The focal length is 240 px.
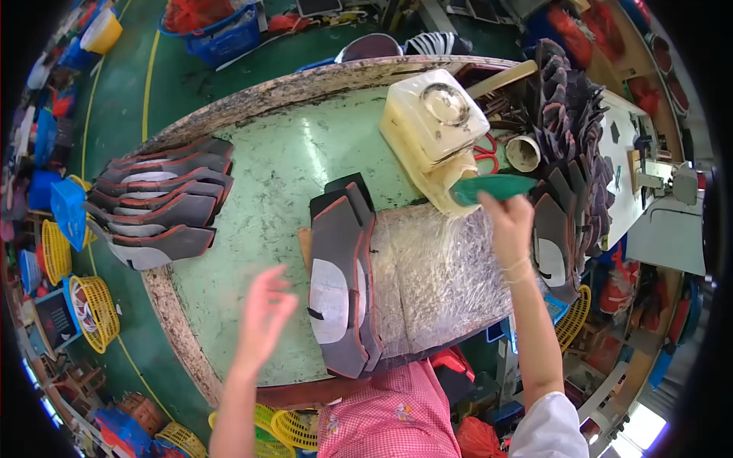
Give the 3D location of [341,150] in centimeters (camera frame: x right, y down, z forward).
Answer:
(-2.8, -12.7, 38.1)

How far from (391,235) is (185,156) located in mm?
386

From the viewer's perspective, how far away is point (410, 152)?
1.084 ft

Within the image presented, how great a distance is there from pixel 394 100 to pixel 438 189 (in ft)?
0.477

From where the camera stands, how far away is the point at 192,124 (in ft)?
0.943

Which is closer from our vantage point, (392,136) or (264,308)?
(264,308)

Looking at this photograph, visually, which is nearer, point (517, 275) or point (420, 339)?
point (517, 275)

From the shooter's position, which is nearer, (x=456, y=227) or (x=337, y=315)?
(x=337, y=315)

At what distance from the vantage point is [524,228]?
25.6cm

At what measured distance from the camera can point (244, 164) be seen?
36.4cm

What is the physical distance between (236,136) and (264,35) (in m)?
1.096

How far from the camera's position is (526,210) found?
0.835 feet

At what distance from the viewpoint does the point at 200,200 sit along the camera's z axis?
317mm

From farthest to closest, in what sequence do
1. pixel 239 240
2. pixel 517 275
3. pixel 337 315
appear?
1. pixel 239 240
2. pixel 337 315
3. pixel 517 275

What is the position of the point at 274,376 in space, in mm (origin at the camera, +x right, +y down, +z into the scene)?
(-176, 312, 401)

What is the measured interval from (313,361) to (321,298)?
18.2cm

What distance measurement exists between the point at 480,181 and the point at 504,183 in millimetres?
38

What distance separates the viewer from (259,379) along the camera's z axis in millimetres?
398

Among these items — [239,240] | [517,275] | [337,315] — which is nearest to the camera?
[517,275]

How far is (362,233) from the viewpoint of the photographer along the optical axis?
35.4 cm

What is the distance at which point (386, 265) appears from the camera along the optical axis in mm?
370

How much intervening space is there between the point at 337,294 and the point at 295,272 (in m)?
0.097

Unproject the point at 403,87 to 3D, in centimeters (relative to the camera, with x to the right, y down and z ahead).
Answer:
(5.8, -18.0, 26.6)
